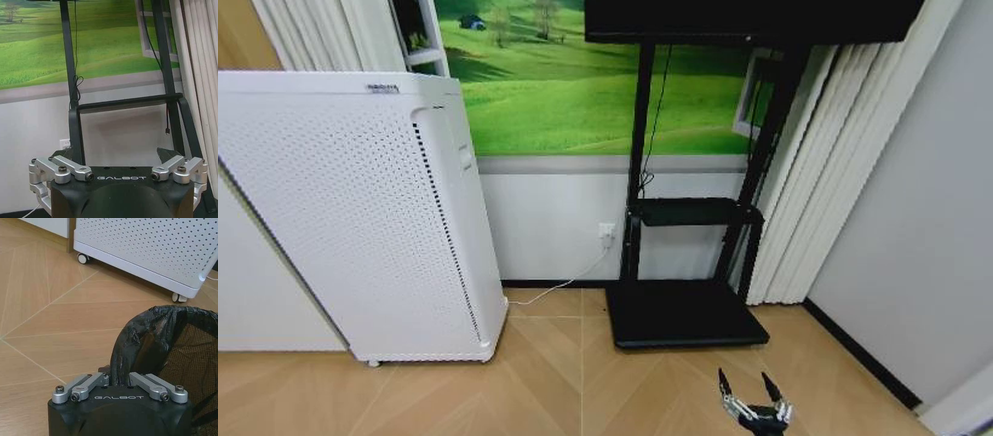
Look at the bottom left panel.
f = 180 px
Query: Estimate the distance between the camera and the surface at (35, 340). In cm, please.
Result: roughly 50.3 cm
Query: Please estimate how far the surface at (26, 337) lies from the surface at (6, 384). In cm, please.
Result: roughly 14.2 cm
Query: distance camera the surface at (6, 384)
In cm, please.
Result: roughly 40.4 cm
Query: distance camera the surface at (70, 315)
In cm, please.
Result: roughly 59.6 cm
Query: Find the distance between the surface at (8, 393) and the camera. In cm, please.
Result: roughly 39.1 cm
Query: How far is the surface at (8, 393) away from the surface at (35, 340), in cm?
Result: roughly 16.0 cm
